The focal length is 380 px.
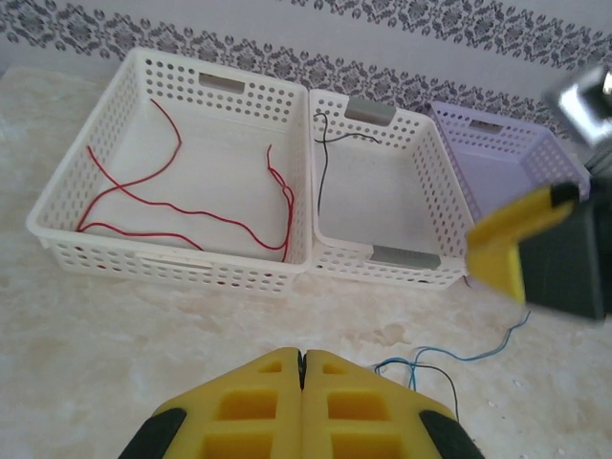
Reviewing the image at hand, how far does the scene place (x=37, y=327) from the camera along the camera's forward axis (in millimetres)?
344

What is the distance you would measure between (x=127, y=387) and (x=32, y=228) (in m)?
0.161

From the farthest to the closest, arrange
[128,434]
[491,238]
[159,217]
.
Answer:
[159,217]
[128,434]
[491,238]

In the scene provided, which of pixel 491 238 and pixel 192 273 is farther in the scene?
pixel 192 273

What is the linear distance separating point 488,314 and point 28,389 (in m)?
0.508

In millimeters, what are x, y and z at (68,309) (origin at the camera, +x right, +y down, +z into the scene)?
(-224, 74, 361)

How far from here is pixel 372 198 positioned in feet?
1.868

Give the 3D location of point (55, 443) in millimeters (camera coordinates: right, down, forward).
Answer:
(-193, 167, 295)

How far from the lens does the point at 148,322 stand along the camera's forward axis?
372mm

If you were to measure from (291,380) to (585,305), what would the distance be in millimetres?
182

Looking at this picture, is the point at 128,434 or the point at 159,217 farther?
the point at 159,217

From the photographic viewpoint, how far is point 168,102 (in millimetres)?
573

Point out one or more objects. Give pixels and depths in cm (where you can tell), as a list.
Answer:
- white basket (57,206): 35.8 cm
- red cable (183,209)

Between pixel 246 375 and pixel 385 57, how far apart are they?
2.111ft

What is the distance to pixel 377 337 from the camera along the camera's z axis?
428mm

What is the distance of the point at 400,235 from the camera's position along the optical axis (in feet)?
1.756

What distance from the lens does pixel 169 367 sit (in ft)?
1.154

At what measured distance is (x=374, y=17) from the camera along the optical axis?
0.565 meters
